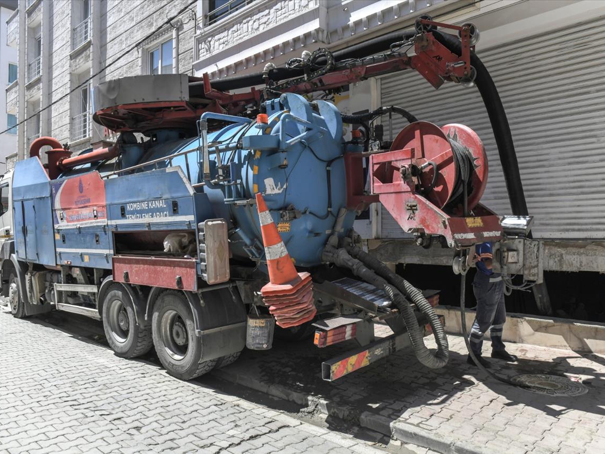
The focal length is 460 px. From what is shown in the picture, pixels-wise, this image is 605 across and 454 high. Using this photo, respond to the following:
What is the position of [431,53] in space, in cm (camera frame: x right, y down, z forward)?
(153, -205, 538)

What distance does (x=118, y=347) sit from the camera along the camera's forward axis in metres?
6.34

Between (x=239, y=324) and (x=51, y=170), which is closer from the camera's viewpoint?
(x=239, y=324)

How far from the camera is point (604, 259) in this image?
19.8 ft

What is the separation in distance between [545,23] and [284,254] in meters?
5.19

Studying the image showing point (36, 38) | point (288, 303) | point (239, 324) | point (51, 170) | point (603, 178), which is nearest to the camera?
point (288, 303)

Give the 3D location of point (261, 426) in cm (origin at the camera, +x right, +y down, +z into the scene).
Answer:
(-37, 179, 410)

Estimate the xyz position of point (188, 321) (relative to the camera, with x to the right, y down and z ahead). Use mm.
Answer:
(-1286, 1064, 5109)

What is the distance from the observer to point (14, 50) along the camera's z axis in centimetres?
4077

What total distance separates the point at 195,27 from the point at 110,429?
425 inches

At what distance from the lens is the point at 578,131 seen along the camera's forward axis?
21.0 ft

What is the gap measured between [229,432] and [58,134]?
1991 centimetres

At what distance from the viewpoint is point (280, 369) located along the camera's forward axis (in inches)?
216

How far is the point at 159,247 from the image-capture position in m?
6.11

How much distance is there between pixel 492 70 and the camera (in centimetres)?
716

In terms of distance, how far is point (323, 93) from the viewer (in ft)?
22.2

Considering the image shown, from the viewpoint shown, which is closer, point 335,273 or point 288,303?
point 288,303

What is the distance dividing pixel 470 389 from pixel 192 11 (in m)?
11.8

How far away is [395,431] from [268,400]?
152 centimetres

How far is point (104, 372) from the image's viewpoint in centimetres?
564

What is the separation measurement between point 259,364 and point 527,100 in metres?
5.46

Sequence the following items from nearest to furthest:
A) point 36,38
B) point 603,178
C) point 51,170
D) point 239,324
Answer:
point 239,324 → point 603,178 → point 51,170 → point 36,38

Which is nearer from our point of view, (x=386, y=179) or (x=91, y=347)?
(x=386, y=179)
